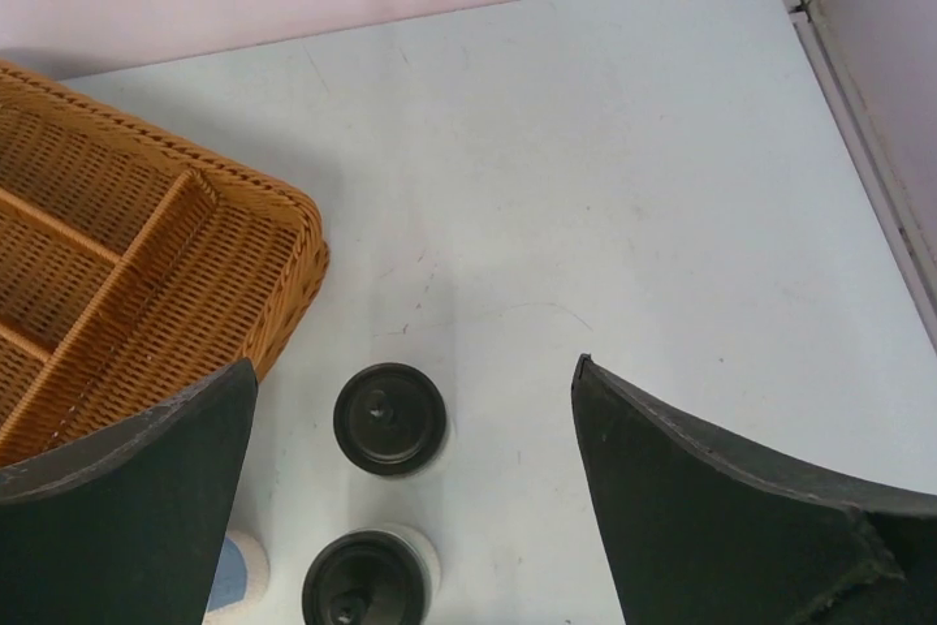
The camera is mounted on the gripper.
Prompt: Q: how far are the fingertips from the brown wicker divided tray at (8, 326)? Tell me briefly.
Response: The brown wicker divided tray at (8, 326) lies roughly 15.9 inches from the fingertips.

